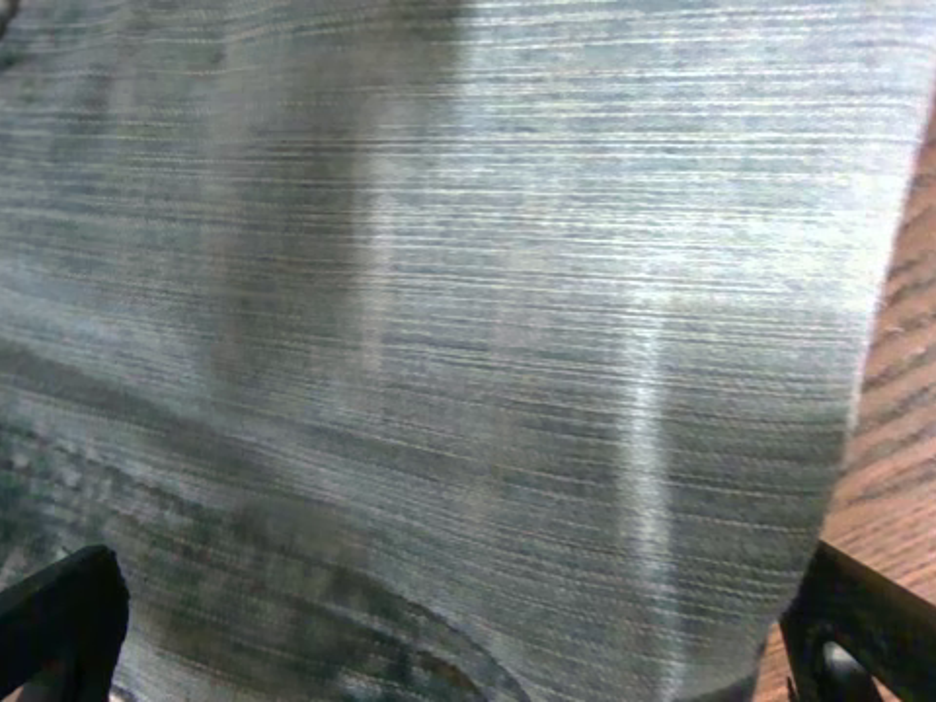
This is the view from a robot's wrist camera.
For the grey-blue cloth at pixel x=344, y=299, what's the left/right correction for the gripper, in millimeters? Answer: 12 millimetres left
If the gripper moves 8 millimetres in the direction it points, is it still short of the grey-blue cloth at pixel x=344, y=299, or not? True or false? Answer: True
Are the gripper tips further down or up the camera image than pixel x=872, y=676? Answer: Up
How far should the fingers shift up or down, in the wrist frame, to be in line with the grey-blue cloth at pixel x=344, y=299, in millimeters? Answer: 38 millimetres up
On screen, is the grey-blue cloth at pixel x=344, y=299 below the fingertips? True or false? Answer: False
